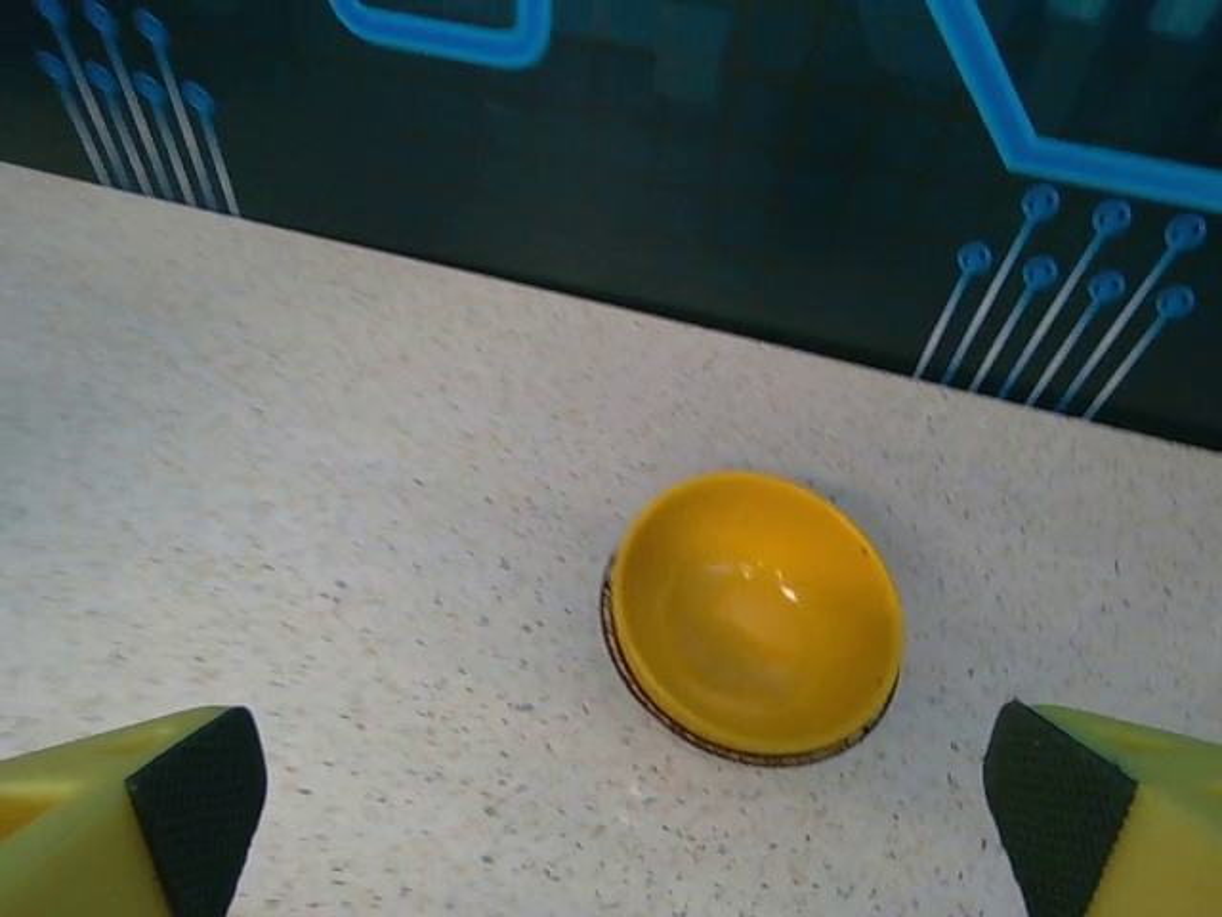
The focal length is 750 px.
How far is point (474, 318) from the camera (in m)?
0.49
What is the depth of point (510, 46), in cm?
41.2
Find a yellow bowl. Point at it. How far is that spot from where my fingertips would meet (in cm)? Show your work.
Where the fingertips would meet: pixel (624, 744), depth ≈ 9.3 cm
Yellow bowl: pixel (753, 621), depth ≈ 31.1 cm
Forward = object depth - fingertip depth = 31.1 - 9.3 = 21.8 cm
Right of the fingertips ≈ 5.7 cm
Down from the fingertips ≈ 3.0 cm
Distance = √(forward² + right² + down²) = √(21.8² + 5.7² + 3.0²) = 22.7 cm
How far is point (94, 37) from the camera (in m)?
0.48
